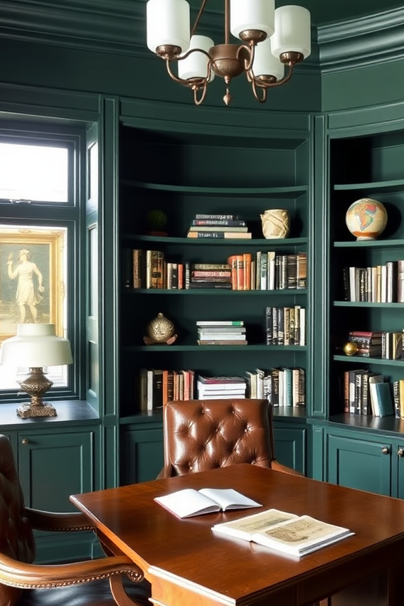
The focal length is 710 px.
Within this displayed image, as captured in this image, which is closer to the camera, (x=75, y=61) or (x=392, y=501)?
(x=392, y=501)

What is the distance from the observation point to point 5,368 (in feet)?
13.9

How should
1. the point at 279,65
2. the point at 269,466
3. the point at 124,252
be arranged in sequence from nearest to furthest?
1. the point at 279,65
2. the point at 269,466
3. the point at 124,252

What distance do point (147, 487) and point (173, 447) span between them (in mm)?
570

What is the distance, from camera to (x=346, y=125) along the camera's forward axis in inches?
164

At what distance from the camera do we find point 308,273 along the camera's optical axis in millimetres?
4261

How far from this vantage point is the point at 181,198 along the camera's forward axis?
179 inches

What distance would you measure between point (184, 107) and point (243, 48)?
2.04 metres

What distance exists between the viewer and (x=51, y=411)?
12.8ft

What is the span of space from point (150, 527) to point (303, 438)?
199 cm

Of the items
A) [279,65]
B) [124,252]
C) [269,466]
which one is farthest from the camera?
[124,252]

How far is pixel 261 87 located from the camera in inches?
96.1

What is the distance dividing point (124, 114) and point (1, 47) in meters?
0.72

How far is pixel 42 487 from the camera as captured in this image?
12.5ft

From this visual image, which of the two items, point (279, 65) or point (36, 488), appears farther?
point (36, 488)

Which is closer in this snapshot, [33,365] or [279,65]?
[279,65]

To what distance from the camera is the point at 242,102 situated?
4.24 m

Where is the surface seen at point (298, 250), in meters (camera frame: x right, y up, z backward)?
(0.63, 0.35, -4.64)

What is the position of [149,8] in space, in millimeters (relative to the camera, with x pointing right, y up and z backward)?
(-160, 903, -2209)

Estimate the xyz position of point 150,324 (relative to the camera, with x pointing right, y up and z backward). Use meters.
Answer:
(-0.31, -0.13, -4.29)

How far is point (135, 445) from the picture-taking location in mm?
4014

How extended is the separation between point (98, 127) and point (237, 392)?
174cm

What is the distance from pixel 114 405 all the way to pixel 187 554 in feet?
6.26
